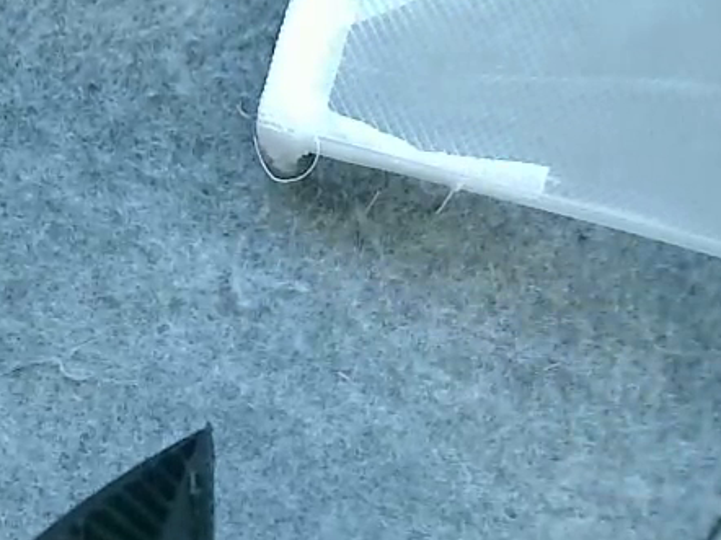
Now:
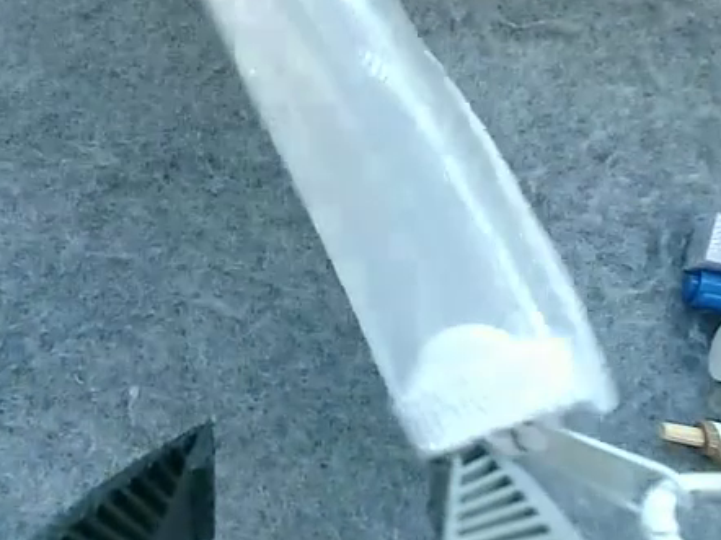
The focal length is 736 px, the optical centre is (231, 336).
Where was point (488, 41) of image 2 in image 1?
out of view
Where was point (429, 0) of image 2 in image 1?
out of view
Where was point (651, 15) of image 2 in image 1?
out of view
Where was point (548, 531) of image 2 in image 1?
on the gripper
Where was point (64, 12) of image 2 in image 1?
out of view
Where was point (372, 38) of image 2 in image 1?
out of view
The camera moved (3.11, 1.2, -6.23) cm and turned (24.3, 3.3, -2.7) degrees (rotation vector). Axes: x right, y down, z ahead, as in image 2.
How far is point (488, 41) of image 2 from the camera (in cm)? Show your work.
In image 1: out of view, so can't triangulate
Estimated depth ≈ 26.4 cm
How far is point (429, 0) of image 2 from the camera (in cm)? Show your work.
In image 1: out of view, so can't triangulate
Estimated depth ≈ 27.0 cm
